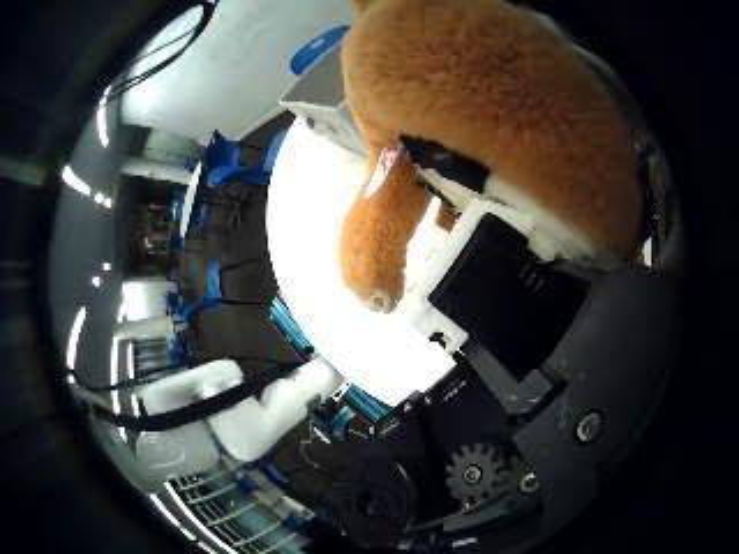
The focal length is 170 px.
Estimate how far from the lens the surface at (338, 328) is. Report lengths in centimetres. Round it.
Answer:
36 centimetres.
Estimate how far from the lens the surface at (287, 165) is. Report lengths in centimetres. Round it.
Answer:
45 centimetres.
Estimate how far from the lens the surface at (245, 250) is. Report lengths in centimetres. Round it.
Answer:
198 centimetres.
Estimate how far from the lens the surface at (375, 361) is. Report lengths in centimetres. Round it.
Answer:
32 centimetres.
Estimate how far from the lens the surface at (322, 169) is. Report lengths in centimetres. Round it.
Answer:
39 centimetres.
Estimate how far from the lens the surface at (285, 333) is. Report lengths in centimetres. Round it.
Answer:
53 centimetres.
